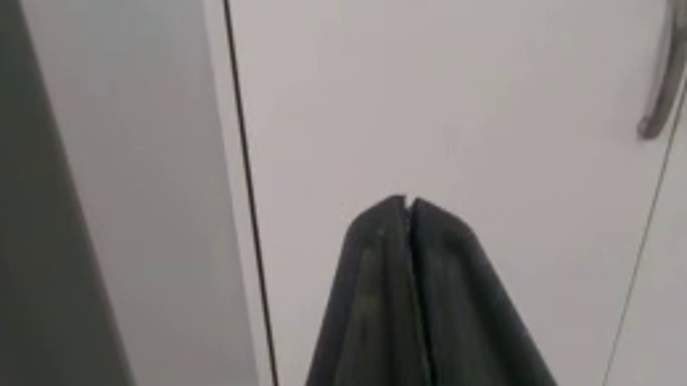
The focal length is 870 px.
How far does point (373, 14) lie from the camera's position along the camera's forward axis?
16.94 inches

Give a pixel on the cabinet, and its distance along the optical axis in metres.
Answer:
(556, 175), 0.510 metres

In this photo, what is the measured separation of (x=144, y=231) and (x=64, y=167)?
0.108 meters

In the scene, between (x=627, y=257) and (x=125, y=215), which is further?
(x=125, y=215)

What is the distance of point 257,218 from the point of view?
503 mm

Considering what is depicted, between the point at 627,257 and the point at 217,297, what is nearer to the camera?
the point at 627,257

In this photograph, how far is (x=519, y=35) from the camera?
44.7 centimetres

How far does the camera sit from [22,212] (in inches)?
25.56

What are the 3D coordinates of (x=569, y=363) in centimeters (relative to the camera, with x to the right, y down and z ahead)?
(16.1, 12.3, 62.2)

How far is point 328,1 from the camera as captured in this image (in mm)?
422

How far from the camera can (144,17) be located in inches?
28.39

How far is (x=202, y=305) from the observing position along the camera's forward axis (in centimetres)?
92.2

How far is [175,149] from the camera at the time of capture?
801mm

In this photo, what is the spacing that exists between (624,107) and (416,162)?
0.386ft

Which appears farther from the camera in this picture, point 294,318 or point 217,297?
point 217,297

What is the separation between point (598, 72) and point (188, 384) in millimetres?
681

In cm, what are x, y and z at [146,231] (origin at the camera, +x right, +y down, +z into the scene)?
(-19.4, 3.9, 85.5)

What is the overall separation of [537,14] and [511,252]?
16.2 centimetres
